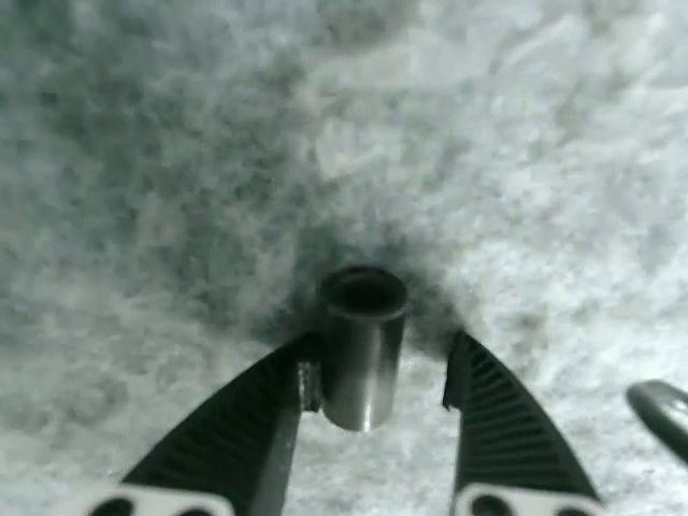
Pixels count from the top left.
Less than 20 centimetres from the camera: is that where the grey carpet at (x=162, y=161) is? yes
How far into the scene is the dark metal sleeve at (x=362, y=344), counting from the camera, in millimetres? approximately 98 millimetres
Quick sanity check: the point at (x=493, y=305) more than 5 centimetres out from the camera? yes
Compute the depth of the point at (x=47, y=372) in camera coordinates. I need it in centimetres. approximately 10.9 centimetres
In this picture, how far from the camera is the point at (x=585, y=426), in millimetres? approximately 147 millimetres
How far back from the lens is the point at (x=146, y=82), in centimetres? approximately 7.7 centimetres
